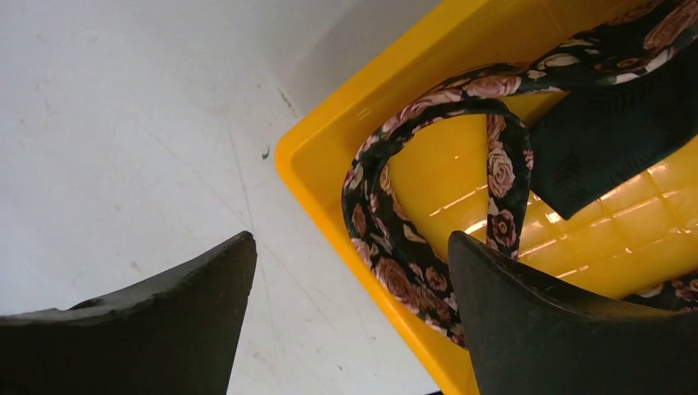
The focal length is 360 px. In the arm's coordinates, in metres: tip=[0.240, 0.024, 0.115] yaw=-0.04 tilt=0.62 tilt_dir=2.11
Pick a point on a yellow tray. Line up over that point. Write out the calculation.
Yellow tray: pixel (624, 246)
Spot straight below the gripper: (407, 171)
Error right in the image: about 0.132 m
Error up in the image: about -0.035 m
Image right, in the arm's axes = (cos(yaw), sin(yaw)) = (cos(-0.04), sin(-0.04)) = (0.999, -0.040)
Image up, in the arm's axes = (-sin(yaw), cos(yaw)) = (0.040, 0.999)
Move = error right * image right + error up * image up = 0.132 * (0.999, -0.040) + (-0.035) * (0.040, 0.999) = (0.130, -0.040) m
Target = tip + move = (0.240, 0.024) + (0.130, -0.040) = (0.370, -0.016) m
Length of the move = sqrt(0.130^2 + (-0.040)^2) = 0.136 m
Lined up before moving (within 0.02 m)? 0.136 >= 0.02, so no
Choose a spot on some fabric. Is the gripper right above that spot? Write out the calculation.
Fabric: pixel (653, 32)
Spot straight below the gripper: (407, 171)
Error right in the image: about 0.102 m
Error up in the image: about 0.080 m
Image right, in the arm's axes = (cos(yaw), sin(yaw)) = (cos(-0.04), sin(-0.04)) = (0.999, -0.040)
Image up, in the arm's axes = (-sin(yaw), cos(yaw)) = (0.040, 0.999)
Move = error right * image right + error up * image up = 0.102 * (0.999, -0.040) + 0.080 * (0.040, 0.999) = (0.105, 0.076) m
Target = tip + move = (0.240, 0.024) + (0.105, 0.076) = (0.345, 0.100) m
Length of the move = sqrt(0.105^2 + 0.076^2) = 0.130 m
Lined up (within 0.02 m)? 0.130 >= 0.02, so no
